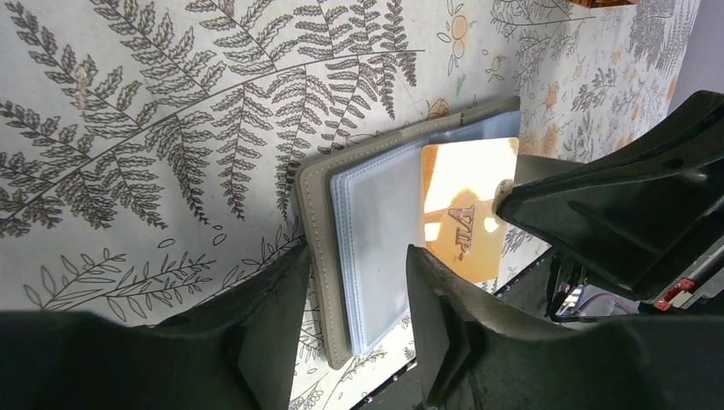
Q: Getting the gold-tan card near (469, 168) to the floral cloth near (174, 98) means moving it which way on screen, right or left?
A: Left
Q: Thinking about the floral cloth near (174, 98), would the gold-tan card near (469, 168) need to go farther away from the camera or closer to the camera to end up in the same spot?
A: Closer
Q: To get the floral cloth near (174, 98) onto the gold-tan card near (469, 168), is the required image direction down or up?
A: Down
